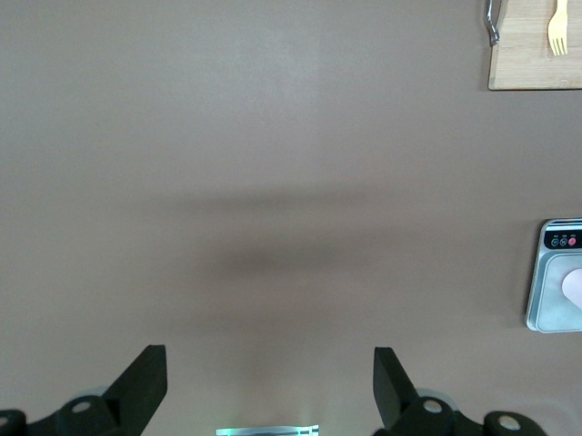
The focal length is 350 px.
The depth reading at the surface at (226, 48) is 18.9 inches.
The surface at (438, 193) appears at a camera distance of 21.8 inches.
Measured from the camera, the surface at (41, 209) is 20.6 inches away.
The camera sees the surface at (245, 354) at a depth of 24.1 inches.
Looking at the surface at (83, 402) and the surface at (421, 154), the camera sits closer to the surface at (83, 402).
